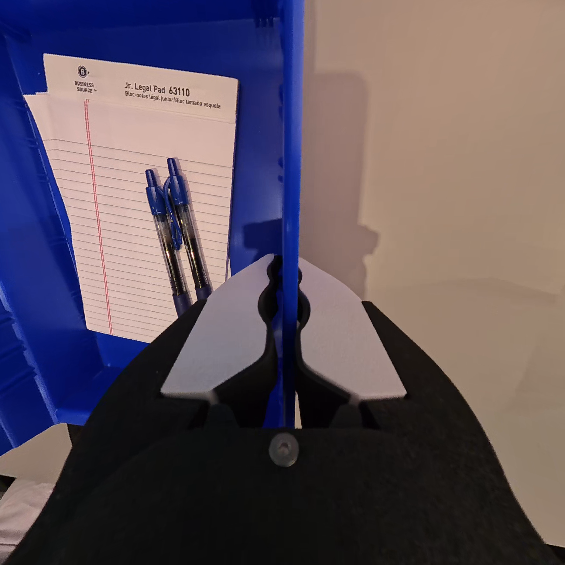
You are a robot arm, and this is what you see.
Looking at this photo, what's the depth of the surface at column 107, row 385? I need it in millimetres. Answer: around 228 mm
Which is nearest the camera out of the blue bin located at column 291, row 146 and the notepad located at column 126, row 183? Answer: the blue bin
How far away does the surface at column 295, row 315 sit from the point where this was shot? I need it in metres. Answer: around 0.098 m
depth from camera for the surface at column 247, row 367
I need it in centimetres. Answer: around 6.9 cm
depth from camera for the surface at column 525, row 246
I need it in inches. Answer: around 6.3 in
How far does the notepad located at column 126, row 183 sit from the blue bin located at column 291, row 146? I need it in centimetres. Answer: around 15.2 cm
